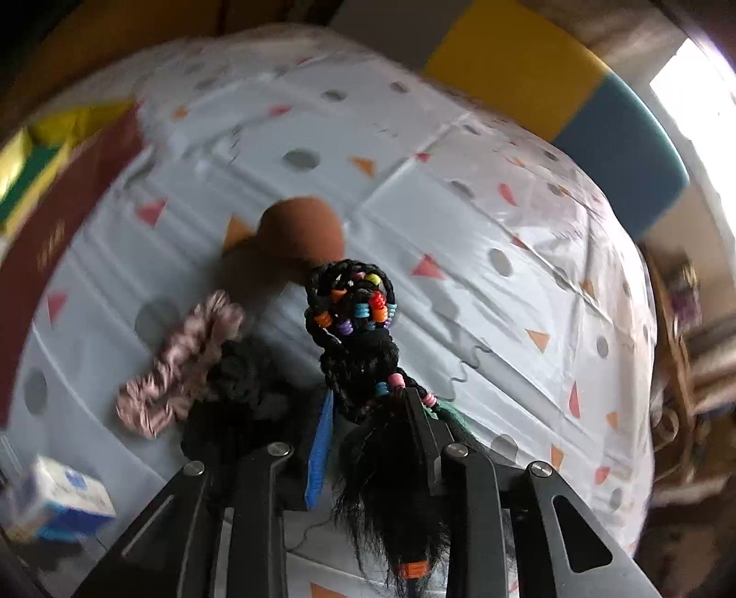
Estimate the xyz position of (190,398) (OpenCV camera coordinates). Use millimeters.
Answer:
(-84, 37, 114)

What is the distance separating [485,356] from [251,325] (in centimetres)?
16.2

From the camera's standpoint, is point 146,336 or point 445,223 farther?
point 445,223

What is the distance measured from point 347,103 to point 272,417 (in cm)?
36.0

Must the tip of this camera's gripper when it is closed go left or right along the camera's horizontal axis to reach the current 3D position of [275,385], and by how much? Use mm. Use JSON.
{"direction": "left", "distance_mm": 42}

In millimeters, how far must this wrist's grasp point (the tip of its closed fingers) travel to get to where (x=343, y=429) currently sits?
35

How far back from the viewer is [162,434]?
114mm

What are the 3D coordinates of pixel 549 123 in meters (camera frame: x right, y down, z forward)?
(0.453, -0.489, 0.454)

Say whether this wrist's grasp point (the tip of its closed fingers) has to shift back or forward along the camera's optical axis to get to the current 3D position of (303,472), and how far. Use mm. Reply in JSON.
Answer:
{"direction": "back", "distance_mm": 58}

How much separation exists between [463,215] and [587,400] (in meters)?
0.23

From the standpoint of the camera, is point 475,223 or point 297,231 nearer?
point 297,231

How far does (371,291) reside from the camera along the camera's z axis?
0.12 meters

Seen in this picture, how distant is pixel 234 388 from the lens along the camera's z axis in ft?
0.36

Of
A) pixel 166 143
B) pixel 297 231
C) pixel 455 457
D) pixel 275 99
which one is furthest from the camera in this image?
pixel 275 99

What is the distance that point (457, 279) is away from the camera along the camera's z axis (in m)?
0.21

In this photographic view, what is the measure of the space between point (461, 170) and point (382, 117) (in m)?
0.12

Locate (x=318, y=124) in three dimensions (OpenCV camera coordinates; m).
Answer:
(-0.050, -0.205, 0.240)

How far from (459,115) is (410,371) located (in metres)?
0.45

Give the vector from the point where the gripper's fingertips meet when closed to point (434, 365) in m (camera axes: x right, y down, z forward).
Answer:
(0.044, -0.007, 0.053)

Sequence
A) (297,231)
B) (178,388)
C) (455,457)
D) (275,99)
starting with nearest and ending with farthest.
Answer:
(455,457) → (178,388) → (297,231) → (275,99)

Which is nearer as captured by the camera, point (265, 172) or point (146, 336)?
point (146, 336)

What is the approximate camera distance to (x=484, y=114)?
440 millimetres

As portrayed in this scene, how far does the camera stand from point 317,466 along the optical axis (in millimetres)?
77

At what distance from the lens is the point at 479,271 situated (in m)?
0.23

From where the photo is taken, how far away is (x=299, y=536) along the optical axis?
119mm

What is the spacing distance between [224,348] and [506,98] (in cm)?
78.7

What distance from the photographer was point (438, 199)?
9.73 inches
